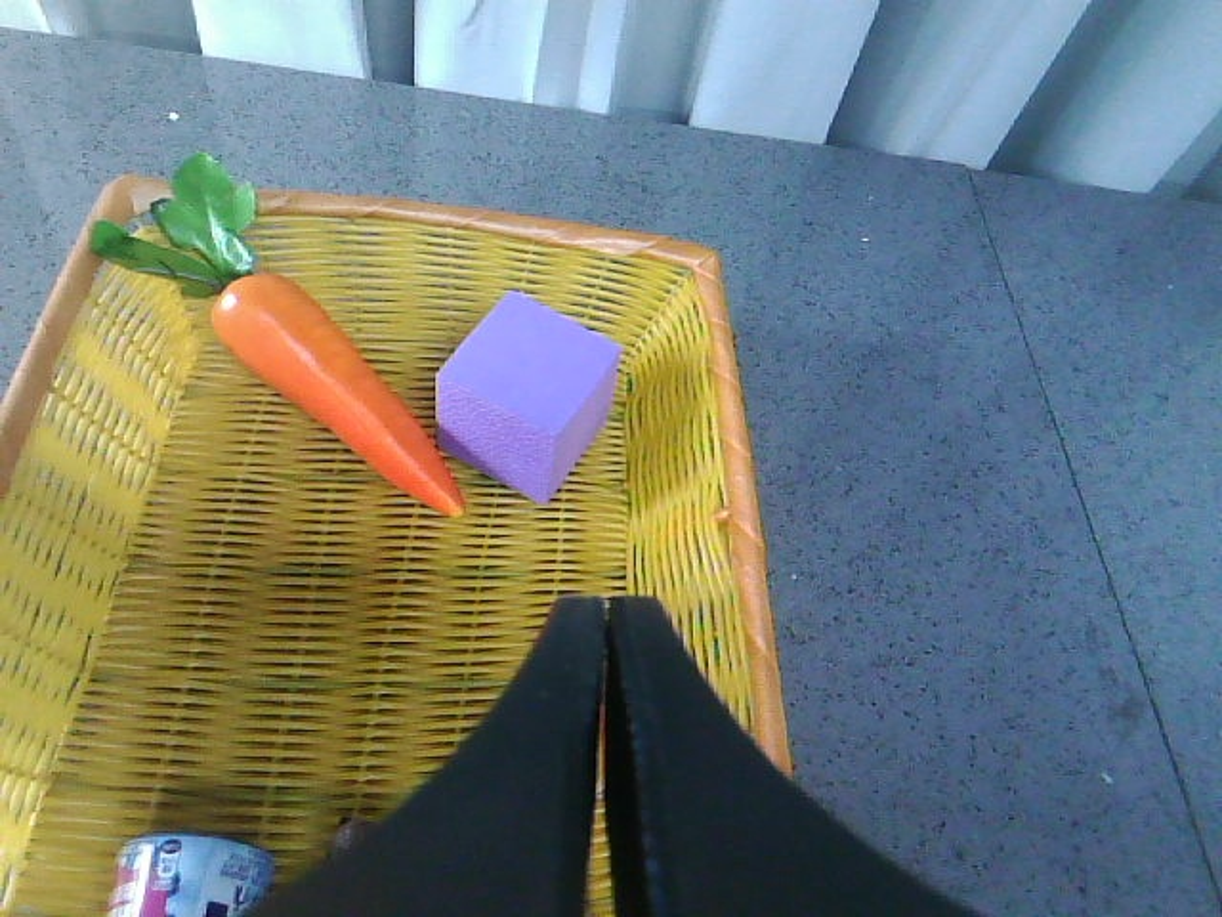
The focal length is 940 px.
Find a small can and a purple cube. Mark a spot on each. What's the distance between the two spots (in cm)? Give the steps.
Small can: at (167, 874), depth ≈ 28.7 cm
Purple cube: at (527, 383), depth ≈ 39.8 cm
Difference across the image ≈ 18.4 cm
Depth difference = 39.8 − 28.7 = 11.1 cm
Total distance = √(difference across the image² + depth difference²) = √(18.4² + 11.1²) = 21.5 cm
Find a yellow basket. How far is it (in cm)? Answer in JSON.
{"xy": [252, 640], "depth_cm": 37.8}
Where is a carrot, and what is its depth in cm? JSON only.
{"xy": [273, 325], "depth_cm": 40.2}
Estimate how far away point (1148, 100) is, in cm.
62.2
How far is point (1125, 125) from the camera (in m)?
0.639
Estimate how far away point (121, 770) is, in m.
0.343
